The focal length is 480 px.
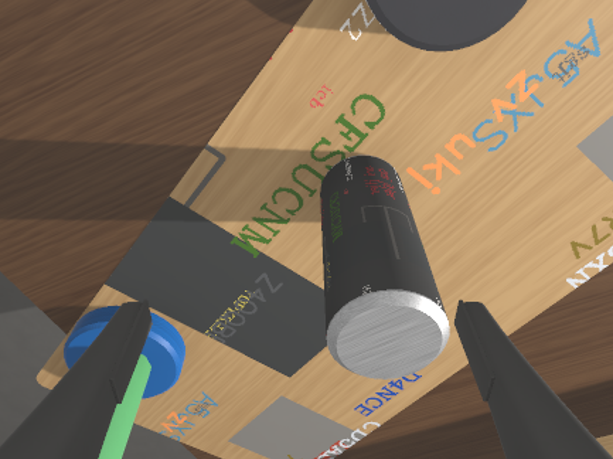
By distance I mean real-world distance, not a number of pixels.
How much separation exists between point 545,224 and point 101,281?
12.68 inches

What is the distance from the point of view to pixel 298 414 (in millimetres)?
450

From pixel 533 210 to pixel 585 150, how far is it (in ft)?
0.162

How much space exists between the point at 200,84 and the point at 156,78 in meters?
0.025

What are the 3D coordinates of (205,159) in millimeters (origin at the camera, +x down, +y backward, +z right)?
(-44, -304, -63)

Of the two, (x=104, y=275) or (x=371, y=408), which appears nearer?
(x=104, y=275)

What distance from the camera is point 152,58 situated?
0.269 m

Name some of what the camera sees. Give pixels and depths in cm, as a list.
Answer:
- can (377, 274): 20.2 cm

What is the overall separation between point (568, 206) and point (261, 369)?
0.271m

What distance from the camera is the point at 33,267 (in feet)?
1.158

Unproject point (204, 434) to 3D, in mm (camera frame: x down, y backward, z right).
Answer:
(196, -467, -98)

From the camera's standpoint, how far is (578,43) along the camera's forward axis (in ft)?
0.861

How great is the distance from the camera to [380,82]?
27.6cm

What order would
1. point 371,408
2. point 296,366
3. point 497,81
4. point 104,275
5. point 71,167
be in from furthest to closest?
point 371,408 → point 296,366 → point 104,275 → point 71,167 → point 497,81

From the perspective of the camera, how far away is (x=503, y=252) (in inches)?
13.56

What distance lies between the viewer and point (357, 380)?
42.3cm

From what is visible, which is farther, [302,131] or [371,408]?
[371,408]

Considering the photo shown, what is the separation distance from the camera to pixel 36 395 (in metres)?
1.578
